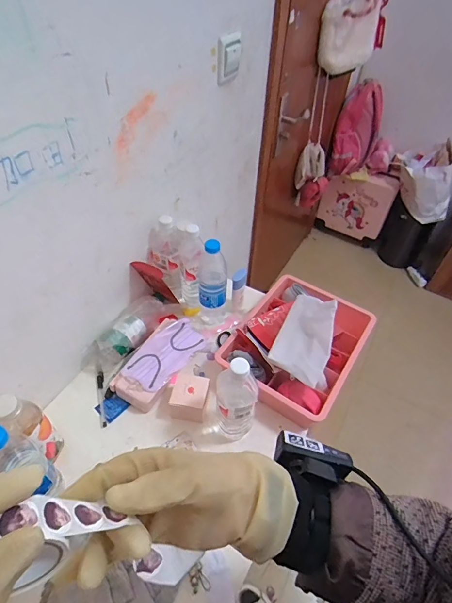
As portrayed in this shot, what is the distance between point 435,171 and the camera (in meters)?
1.742

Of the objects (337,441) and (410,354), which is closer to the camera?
(337,441)

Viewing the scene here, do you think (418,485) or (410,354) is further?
(410,354)

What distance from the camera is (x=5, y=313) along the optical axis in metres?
0.547

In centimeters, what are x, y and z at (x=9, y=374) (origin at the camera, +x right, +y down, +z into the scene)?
(-35.8, 12.0, 60.2)

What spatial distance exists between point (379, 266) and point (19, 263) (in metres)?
2.022

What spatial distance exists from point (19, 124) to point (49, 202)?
0.110m

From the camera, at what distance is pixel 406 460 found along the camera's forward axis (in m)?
1.415

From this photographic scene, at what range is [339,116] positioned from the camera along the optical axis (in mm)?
1766

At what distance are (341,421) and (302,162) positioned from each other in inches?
42.06

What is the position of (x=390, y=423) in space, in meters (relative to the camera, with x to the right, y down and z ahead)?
(0.692, 0.514, 1.533)

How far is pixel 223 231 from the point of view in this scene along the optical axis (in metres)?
1.112

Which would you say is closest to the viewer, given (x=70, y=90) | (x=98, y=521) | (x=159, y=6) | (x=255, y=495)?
(x=98, y=521)

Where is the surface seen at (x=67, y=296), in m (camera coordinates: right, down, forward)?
(-0.282, -0.008, 0.645)

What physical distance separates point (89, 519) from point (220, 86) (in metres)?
0.852

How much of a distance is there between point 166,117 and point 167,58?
9.4 cm

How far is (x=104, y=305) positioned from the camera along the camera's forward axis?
2.493ft

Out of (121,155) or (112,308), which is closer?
(121,155)

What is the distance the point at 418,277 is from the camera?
2.091 metres

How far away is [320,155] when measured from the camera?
1496mm

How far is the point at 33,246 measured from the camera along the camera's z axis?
54.1 centimetres

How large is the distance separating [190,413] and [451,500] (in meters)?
1.206

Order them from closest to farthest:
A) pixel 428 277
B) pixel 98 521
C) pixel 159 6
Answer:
pixel 98 521 < pixel 159 6 < pixel 428 277
